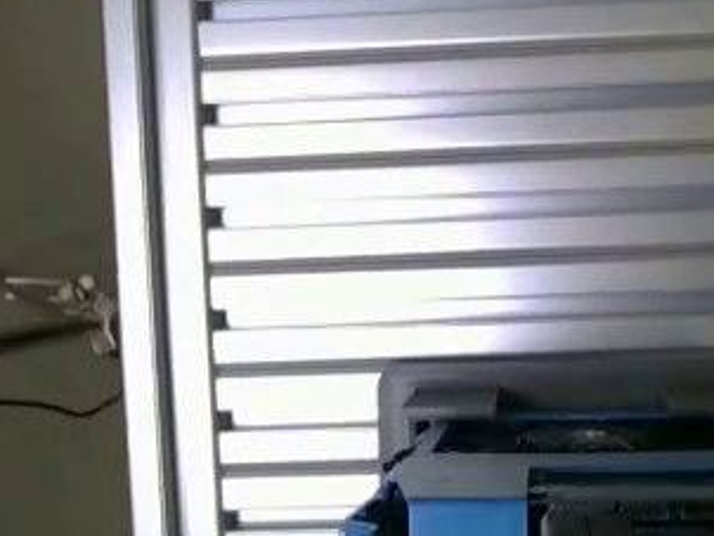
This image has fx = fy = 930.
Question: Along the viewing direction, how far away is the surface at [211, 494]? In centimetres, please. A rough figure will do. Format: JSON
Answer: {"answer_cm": 38}

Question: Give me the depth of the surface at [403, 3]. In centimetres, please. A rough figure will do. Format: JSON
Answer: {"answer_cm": 36}

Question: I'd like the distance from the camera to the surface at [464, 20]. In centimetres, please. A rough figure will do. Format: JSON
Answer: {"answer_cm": 35}

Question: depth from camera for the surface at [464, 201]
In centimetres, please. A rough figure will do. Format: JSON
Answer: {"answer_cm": 36}

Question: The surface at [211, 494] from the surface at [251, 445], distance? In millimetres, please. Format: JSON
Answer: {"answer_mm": 26}

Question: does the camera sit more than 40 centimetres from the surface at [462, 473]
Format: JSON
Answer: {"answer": false}

